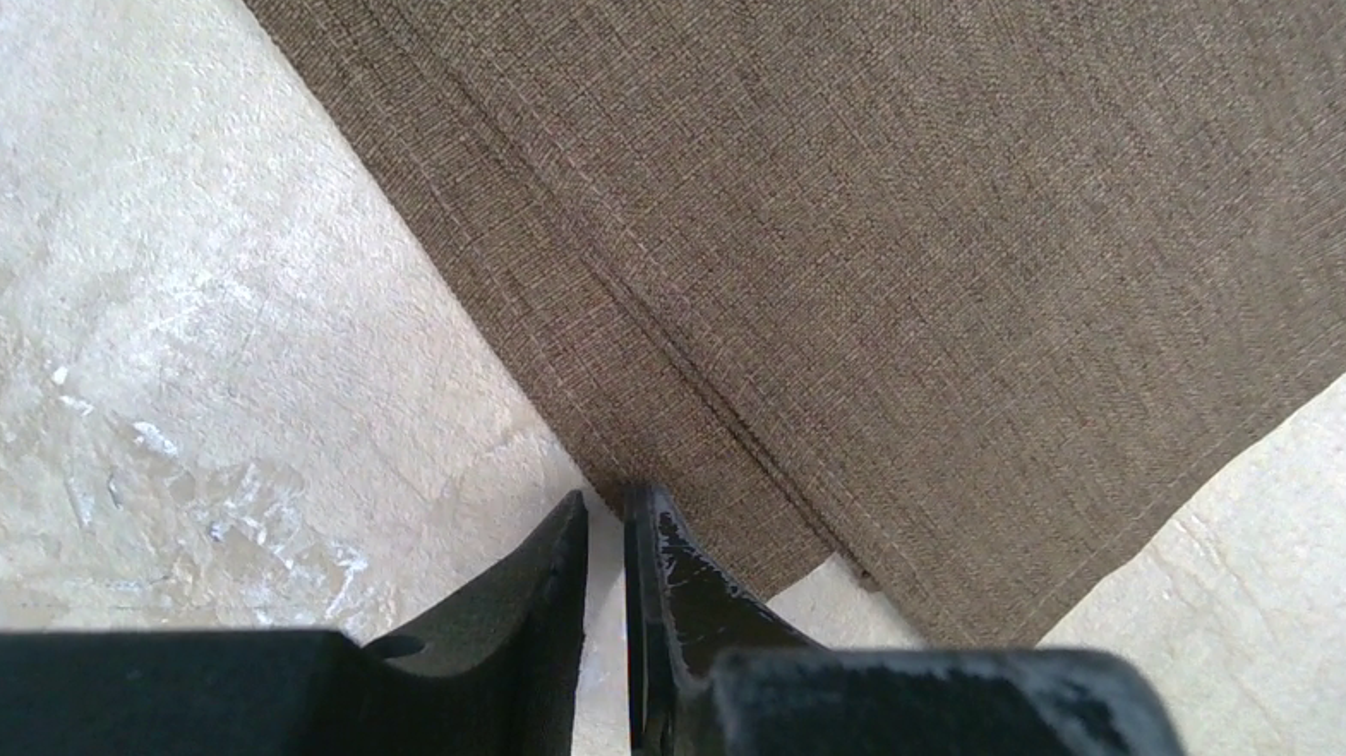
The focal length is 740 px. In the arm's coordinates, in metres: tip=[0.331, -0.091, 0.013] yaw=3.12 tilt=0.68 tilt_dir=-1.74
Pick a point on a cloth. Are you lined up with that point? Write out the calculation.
Cloth: pixel (894, 237)
Where the gripper would land if lowered straight down: (616, 504)
Gap right in the image ≈ 0.056 m
Gap up in the image ≈ 0.053 m
Image right, in the arm's axes = (cos(yaw), sin(yaw)) = (cos(3.12), sin(3.12)) = (-1.000, 0.022)
Image up, in the arm's axes = (-sin(yaw), cos(yaw)) = (-0.022, -1.000)
Move = gap right × image right + gap up × image up = 0.056 × (-1.000, 0.022) + 0.053 × (-0.022, -1.000) = (-0.057, -0.052) m
Goal = tip + move = (0.331, -0.091) + (-0.057, -0.052) = (0.274, -0.143) m
Length of the move = √((-0.057)² + (-0.052)²) = 0.077 m
Lined up (within 0.02 m)? 0.077 ≥ 0.02, so no
